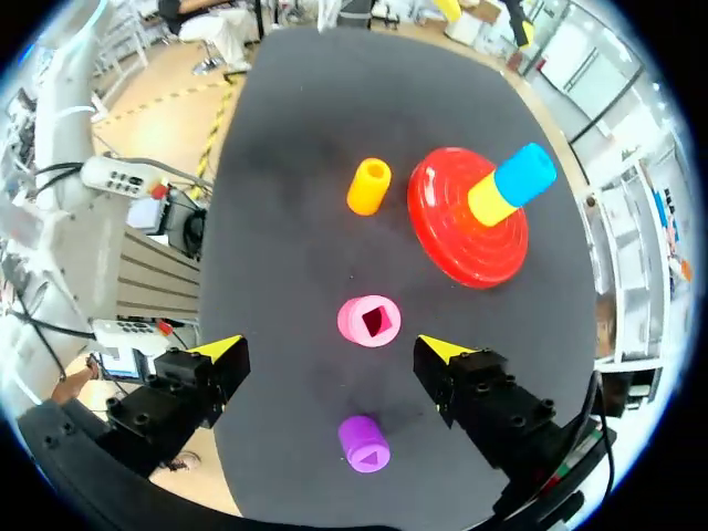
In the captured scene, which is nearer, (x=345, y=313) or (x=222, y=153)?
(x=345, y=313)

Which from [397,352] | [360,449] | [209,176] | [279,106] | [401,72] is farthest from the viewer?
[209,176]

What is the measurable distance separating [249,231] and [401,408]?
0.225 meters

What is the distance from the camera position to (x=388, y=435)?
177mm

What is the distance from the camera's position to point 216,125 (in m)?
1.146

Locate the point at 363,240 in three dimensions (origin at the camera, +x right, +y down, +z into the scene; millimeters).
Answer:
(22, -17, 221)

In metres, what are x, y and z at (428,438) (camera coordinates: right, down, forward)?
(0.093, 0.189, 0.178)

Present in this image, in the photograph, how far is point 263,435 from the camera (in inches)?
6.50

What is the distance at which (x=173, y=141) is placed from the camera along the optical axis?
1.091 meters

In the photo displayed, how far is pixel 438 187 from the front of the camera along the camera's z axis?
219 mm

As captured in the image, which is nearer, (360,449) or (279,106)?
(360,449)

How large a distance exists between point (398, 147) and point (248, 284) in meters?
0.229

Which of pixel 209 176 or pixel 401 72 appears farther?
pixel 209 176

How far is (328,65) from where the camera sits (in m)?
0.296

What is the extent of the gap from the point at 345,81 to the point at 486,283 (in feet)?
1.122

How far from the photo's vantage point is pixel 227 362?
8.4 centimetres

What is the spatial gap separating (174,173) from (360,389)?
64.1 centimetres

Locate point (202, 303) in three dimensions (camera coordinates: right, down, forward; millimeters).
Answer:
(-128, 42, 190)

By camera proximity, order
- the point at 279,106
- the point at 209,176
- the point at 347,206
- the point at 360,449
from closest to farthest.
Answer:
the point at 360,449, the point at 347,206, the point at 279,106, the point at 209,176

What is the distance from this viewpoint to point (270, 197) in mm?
222

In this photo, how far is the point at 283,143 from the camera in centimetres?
24.1

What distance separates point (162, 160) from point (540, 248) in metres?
1.720

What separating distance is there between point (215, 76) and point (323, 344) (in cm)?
216.7
